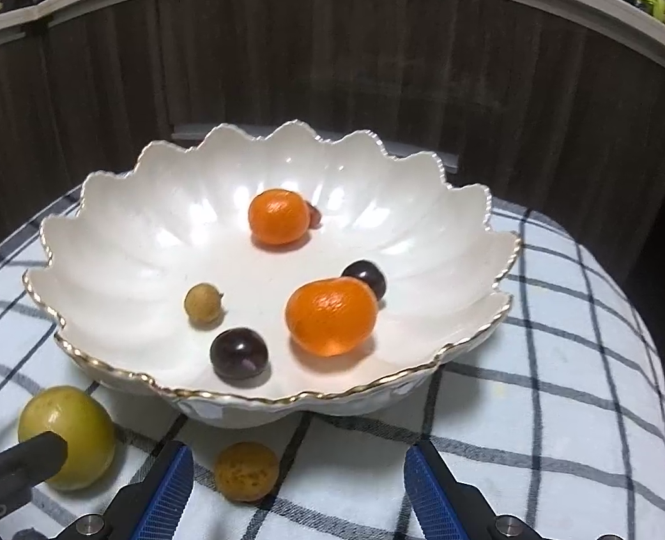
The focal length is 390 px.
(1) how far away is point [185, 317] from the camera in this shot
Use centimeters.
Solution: 22.4 cm
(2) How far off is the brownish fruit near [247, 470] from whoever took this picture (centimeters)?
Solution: 13.7 cm
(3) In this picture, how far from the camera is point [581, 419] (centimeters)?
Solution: 18.1 cm
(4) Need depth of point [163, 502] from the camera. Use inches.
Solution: 3.1 in
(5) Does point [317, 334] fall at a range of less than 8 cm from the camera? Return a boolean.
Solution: false
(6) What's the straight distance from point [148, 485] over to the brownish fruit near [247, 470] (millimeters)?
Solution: 63 mm
